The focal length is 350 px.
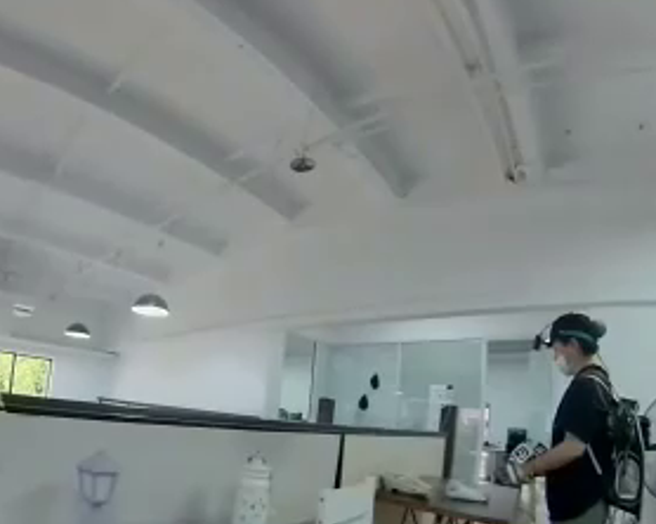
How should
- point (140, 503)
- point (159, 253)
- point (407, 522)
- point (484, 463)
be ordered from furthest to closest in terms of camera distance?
point (159, 253) > point (484, 463) > point (407, 522) > point (140, 503)

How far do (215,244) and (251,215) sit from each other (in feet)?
2.860

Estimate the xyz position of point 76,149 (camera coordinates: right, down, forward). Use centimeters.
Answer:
(-252.5, -139.7, 330.1)

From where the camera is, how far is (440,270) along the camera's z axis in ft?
12.893

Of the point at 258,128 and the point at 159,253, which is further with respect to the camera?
the point at 159,253

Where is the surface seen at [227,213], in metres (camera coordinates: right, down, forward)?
(-1.291, -0.684, 4.801)

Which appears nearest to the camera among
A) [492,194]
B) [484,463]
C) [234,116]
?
[234,116]

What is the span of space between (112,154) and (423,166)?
3.281m

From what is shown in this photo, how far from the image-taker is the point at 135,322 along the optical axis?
18.410 ft

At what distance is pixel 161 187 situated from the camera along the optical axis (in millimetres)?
4169

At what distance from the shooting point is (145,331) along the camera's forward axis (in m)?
5.649

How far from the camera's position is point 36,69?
227.3 centimetres

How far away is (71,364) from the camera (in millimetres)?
4359

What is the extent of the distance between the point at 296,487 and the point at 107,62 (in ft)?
10.843

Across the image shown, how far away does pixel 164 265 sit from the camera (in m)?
5.483

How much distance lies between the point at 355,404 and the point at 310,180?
10.300 ft

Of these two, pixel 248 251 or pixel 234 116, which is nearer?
pixel 234 116

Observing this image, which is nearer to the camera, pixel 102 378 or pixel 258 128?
pixel 258 128

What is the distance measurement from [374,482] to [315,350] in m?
4.396

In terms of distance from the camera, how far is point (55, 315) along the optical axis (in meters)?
4.615

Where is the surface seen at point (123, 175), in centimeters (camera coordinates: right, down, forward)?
(-227.4, -115.0, 385.1)

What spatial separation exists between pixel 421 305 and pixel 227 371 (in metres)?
2.715

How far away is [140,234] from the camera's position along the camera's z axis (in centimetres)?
470.7
